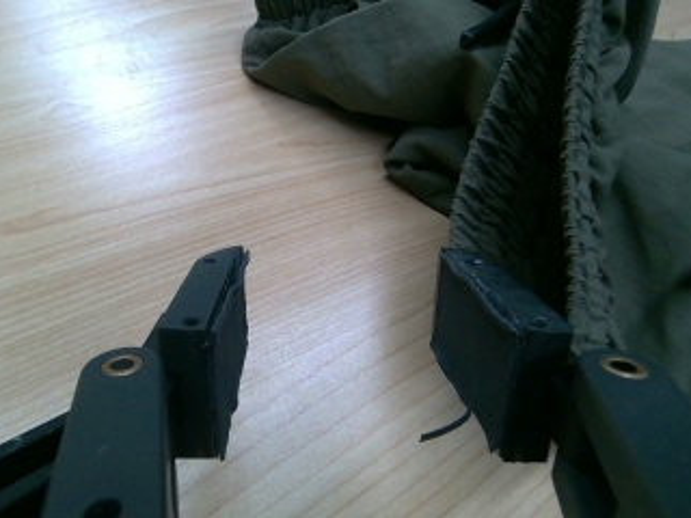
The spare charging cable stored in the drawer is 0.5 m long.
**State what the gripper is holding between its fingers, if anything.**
The gripper has nothing held between its fingers.

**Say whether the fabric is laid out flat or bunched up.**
Bunched up

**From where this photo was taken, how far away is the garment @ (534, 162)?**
Approximately 6.2 in.

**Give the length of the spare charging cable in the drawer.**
The spare charging cable is 0.5 m long.

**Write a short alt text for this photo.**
A robot gripper's two dark fingers above a light wood-grain surface, beside a dark green garment with gathered edges.

